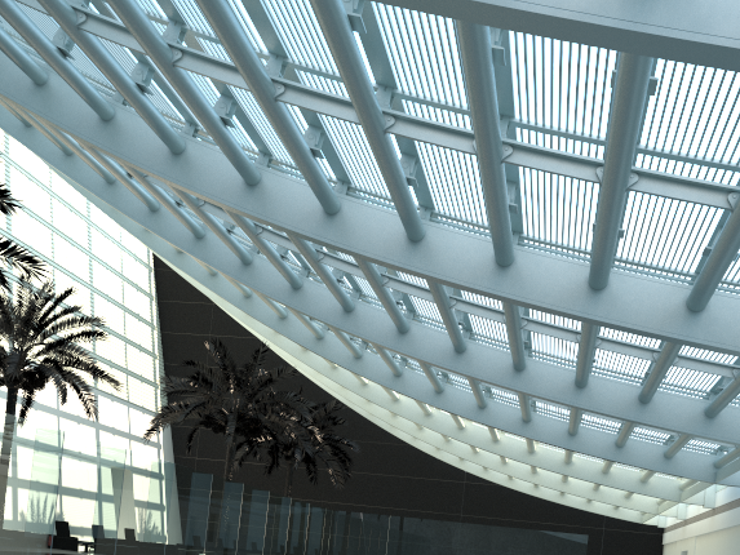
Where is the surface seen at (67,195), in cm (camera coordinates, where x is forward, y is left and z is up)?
(3807, 1006, 272)

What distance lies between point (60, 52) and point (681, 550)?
28192mm

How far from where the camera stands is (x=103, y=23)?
394 inches

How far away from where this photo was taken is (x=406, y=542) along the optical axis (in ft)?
133

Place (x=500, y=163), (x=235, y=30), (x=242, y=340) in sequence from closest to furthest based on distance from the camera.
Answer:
(x=235, y=30)
(x=500, y=163)
(x=242, y=340)

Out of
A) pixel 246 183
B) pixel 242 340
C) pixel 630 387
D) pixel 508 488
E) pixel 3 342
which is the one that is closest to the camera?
pixel 246 183

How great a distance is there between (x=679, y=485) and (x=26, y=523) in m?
17.5

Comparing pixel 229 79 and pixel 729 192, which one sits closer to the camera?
pixel 729 192

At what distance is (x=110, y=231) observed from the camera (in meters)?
41.6

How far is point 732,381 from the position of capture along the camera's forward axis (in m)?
14.6

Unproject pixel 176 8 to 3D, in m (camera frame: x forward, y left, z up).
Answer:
(9.56, 1.57, 2.12)

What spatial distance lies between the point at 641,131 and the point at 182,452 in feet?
122

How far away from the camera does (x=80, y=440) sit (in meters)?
18.9

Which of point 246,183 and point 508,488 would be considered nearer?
point 246,183

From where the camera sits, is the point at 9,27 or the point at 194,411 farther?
the point at 194,411

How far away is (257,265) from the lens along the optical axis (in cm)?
1886

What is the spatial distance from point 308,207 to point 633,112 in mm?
5471

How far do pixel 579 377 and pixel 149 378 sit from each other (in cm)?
2851

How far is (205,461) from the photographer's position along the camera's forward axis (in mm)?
43676

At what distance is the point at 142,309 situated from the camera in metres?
43.6

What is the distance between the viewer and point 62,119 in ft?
43.2

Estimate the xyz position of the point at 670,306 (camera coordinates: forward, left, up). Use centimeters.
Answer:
(1157, -295, -32)

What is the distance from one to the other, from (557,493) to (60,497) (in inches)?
1023
